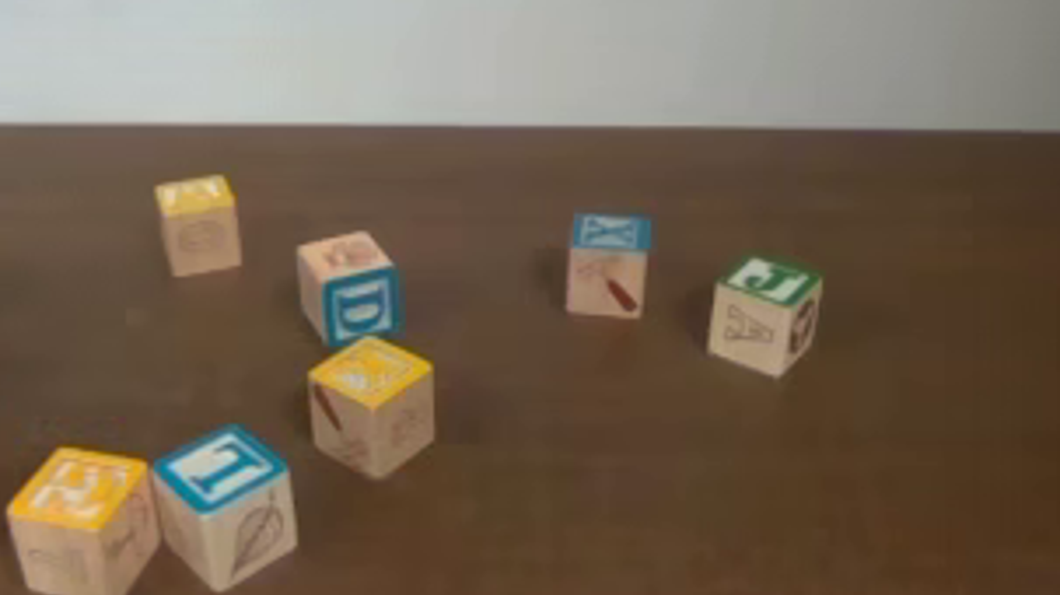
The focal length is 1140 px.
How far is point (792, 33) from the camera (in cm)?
61.0
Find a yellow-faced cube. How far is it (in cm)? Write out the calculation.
Pixel: (372, 418)
Endpoints: (370, 337), (370, 474)
Apparent size = 474 - 337 = 137 px
True size ≈ 4.6 cm
Depth = focal length × true size / apparent size = 1140 × 4.6 / 137 = 38.3 cm
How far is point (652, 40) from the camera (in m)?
0.61
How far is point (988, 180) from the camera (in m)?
0.58
